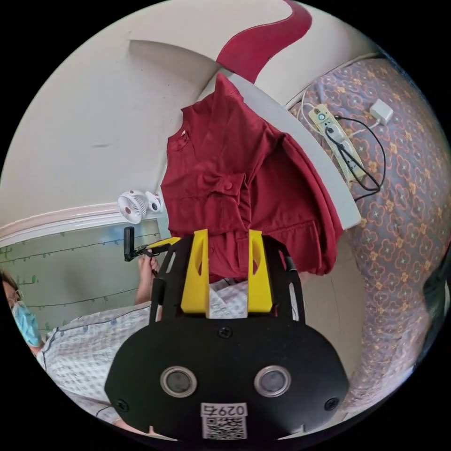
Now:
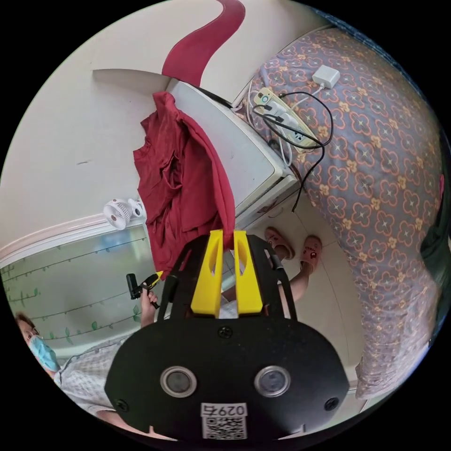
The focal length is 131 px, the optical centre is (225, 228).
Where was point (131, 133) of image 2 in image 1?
[161, 120]
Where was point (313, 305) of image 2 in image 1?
[315, 319]
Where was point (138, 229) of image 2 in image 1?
[150, 223]
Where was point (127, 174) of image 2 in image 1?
[148, 164]
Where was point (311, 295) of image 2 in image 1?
[316, 309]
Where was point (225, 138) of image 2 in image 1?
[312, 163]
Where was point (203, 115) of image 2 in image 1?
[279, 123]
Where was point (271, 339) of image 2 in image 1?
on the gripper
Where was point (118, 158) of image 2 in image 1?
[142, 145]
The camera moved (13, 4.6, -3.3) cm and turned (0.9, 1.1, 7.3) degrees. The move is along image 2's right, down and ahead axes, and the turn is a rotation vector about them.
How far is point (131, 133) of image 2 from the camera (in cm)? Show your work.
In image 1: (161, 120)
Lens distortion: too large to triangulate
Estimated depth ≈ 45.2 cm
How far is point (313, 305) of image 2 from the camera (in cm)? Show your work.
In image 1: (315, 319)
Lens distortion: too large to triangulate
Estimated depth ≈ 92.3 cm
